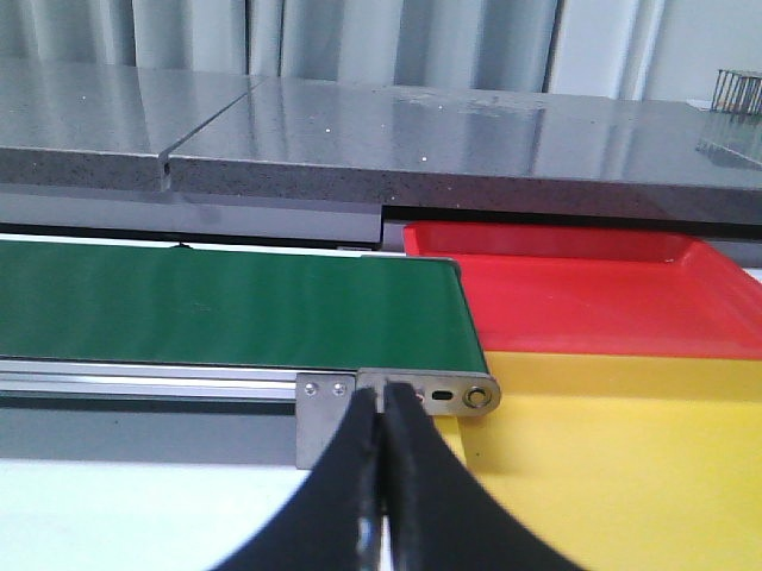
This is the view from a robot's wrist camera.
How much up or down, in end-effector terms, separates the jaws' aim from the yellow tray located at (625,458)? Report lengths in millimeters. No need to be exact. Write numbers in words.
One hundred sixty-six millimetres down
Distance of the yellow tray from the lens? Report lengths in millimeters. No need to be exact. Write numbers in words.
Three hundred sixty-six millimetres
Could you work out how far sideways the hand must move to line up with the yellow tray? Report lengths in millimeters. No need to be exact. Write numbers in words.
One hundred forty-nine millimetres right
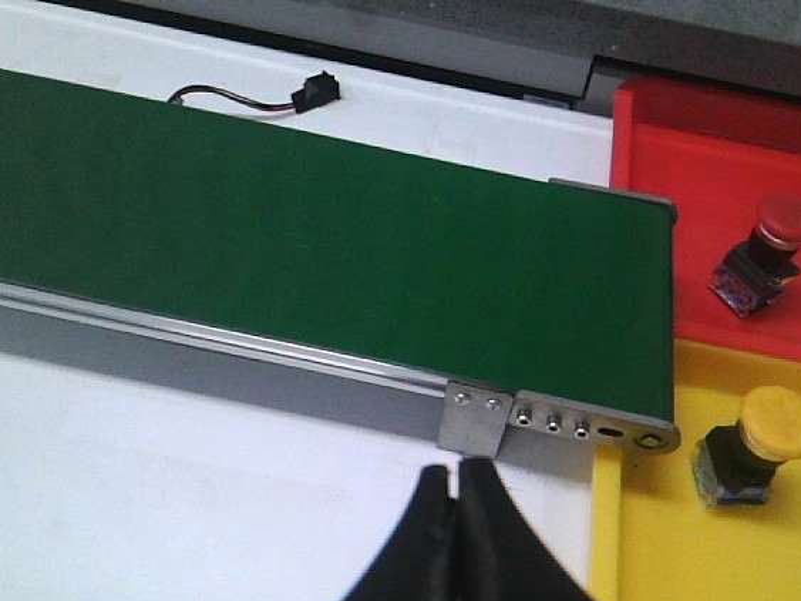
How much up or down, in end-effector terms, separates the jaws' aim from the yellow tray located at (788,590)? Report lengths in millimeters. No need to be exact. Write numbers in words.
One hundred eighty millimetres down
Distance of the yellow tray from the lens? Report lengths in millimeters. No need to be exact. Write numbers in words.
Three hundred fifty-seven millimetres
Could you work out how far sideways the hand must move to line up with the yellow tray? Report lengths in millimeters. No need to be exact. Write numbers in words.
One hundred sixty-six millimetres right
